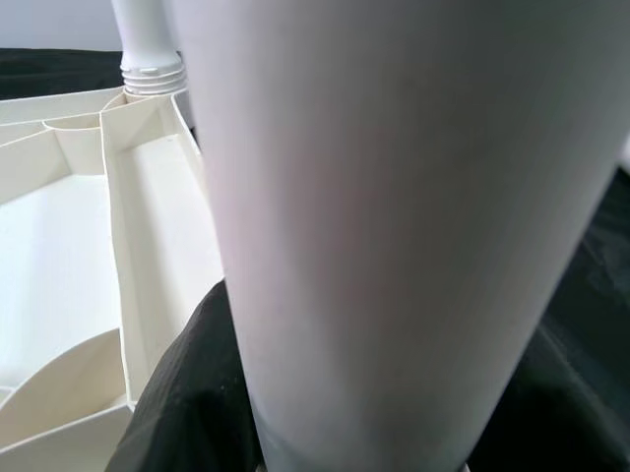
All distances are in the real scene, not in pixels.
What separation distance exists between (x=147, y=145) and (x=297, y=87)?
0.966 feet

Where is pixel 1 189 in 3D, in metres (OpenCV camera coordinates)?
(-0.198, -0.026, 0.251)

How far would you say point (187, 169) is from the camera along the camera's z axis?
0.903ft

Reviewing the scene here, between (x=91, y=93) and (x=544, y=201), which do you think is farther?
(x=91, y=93)

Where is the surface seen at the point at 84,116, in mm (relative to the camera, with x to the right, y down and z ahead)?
(-162, -80, 278)

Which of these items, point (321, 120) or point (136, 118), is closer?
point (321, 120)

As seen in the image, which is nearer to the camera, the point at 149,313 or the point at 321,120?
the point at 321,120

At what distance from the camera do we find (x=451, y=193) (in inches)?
1.69

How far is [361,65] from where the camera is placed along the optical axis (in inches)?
1.50

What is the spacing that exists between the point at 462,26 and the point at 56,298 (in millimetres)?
215

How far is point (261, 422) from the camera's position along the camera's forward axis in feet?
0.200

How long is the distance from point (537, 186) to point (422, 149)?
0.045ft

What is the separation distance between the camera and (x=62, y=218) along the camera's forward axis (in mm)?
243

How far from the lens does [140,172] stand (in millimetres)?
272

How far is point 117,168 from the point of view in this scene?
0.272 metres

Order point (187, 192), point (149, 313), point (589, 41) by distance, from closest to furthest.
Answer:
1. point (589, 41)
2. point (149, 313)
3. point (187, 192)

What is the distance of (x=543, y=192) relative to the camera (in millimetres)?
44

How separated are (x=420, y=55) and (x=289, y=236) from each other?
0.025m

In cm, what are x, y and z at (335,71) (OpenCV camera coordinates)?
(0.2, -1.5, 3.9)

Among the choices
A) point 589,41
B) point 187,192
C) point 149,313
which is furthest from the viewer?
point 187,192

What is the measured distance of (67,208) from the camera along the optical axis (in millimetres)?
251
